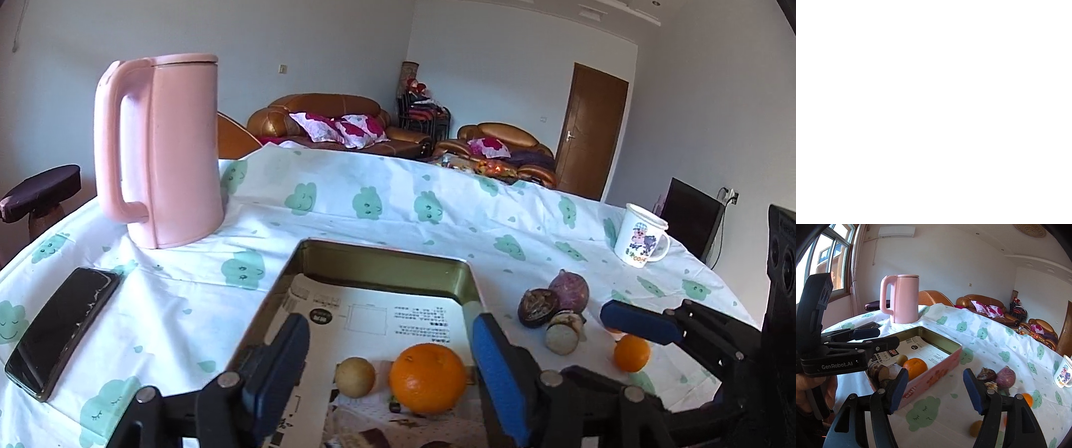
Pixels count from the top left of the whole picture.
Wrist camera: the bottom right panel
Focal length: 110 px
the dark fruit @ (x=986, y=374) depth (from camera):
18.6 centimetres
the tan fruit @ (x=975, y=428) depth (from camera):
10.3 centimetres
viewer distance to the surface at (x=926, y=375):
16.0 centimetres
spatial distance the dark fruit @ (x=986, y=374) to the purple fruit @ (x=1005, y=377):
4.1 centimetres
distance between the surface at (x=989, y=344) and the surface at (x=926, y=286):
232.7 centimetres
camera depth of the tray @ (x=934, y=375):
17.8 centimetres
